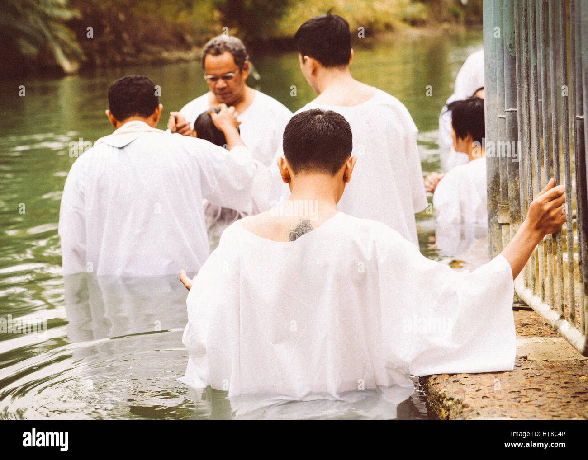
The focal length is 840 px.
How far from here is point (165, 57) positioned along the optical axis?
3269 centimetres

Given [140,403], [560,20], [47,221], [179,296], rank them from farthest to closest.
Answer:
1. [47,221]
2. [179,296]
3. [140,403]
4. [560,20]

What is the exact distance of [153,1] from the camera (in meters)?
38.4

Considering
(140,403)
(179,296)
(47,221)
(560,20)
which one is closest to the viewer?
(560,20)

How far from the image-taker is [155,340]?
4605mm

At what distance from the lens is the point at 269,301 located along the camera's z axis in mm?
3344

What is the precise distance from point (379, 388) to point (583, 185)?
124 centimetres

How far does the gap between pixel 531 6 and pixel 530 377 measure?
1529 millimetres

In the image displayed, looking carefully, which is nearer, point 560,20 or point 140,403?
point 560,20

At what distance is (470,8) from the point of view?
56.2 metres

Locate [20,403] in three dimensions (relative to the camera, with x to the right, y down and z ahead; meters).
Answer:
(-1.22, 0.78, 3.75)

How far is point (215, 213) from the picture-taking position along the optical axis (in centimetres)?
656

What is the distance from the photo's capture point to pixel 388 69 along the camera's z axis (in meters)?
25.0

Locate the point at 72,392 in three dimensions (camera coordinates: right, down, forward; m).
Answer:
(-1.01, 0.74, 3.84)

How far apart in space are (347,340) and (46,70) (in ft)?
88.3

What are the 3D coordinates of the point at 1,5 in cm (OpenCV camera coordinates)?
(-967, -741, 2775)

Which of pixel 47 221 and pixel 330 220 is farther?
pixel 47 221

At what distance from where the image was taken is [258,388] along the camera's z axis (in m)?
3.47

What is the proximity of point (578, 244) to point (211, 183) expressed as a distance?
10.3 ft

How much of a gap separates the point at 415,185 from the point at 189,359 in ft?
6.77

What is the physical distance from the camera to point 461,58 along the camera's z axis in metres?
27.2

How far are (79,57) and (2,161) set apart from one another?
19.7m

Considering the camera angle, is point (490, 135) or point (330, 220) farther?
point (490, 135)
